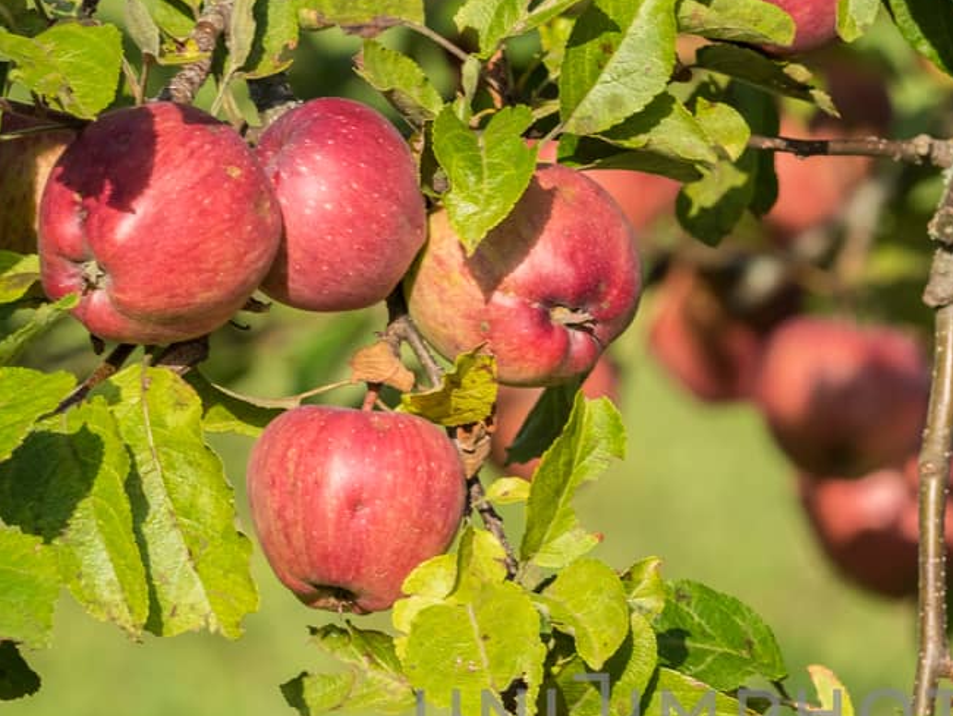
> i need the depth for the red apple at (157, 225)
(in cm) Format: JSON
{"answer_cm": 108.0}
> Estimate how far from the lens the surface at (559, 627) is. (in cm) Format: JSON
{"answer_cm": 110.1}
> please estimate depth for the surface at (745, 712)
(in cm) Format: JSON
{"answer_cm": 115.0}
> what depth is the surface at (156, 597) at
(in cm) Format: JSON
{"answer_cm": 113.5}
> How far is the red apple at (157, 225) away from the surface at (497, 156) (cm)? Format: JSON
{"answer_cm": 10.9}
